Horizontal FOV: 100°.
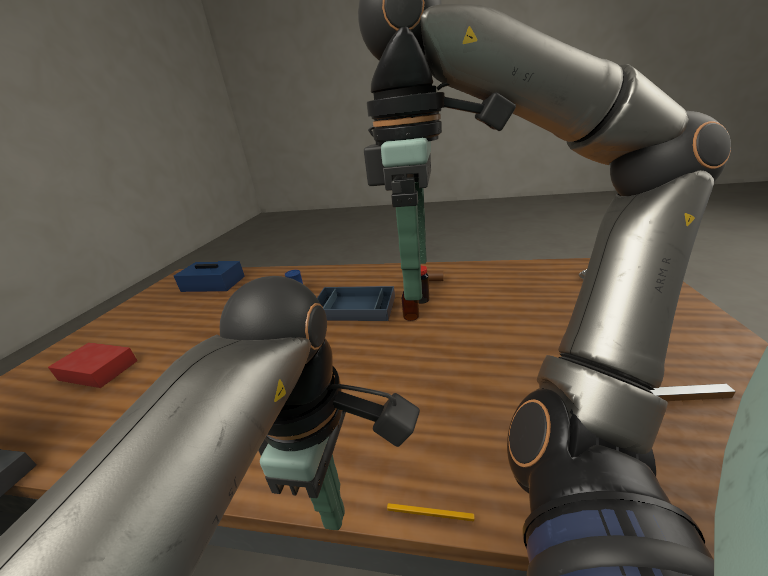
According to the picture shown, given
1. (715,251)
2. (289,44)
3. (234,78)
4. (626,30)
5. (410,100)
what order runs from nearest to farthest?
(410,100), (715,251), (626,30), (289,44), (234,78)

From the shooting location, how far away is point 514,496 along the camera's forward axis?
0.618 metres

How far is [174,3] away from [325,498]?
7.043m

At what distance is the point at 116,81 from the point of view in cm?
397.7

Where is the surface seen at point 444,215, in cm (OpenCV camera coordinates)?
(101.0, -121.0, 543.9)

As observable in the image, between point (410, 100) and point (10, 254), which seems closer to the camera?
point (410, 100)

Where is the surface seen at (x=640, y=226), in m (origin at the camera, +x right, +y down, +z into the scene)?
(0.228, -0.055, 0.290)

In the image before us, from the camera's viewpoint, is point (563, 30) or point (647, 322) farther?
point (563, 30)

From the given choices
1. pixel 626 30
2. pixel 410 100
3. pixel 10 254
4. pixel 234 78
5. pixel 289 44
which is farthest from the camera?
pixel 234 78

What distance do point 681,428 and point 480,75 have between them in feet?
2.817

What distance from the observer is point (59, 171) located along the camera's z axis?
133.10 inches

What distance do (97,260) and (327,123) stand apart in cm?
415.0

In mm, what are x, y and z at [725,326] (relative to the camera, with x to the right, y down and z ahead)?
(1023, 115, 976)

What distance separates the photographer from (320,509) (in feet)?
0.995

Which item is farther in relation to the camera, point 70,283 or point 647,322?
point 70,283

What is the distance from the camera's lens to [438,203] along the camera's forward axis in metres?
6.171

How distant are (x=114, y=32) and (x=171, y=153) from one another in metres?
1.403

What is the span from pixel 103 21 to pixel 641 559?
600.3cm

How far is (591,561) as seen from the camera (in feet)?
0.638

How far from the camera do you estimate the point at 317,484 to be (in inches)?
9.61

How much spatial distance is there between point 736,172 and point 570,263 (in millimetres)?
6464

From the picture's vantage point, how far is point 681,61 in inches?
187.22

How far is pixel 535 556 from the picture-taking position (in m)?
0.224
